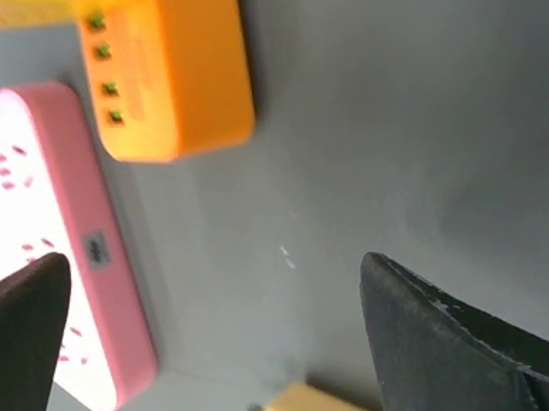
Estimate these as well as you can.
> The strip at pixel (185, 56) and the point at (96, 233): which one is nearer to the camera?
The strip at pixel (185, 56).
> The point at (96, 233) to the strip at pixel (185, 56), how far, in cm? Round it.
Roughly 11 centimetres.
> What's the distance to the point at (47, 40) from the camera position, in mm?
Roughly 250 millimetres.
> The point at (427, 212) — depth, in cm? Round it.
Roughly 16 centimetres.
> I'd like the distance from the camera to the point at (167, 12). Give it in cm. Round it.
Roughly 15 centimetres.
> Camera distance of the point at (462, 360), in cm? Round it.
Roughly 9 centimetres.
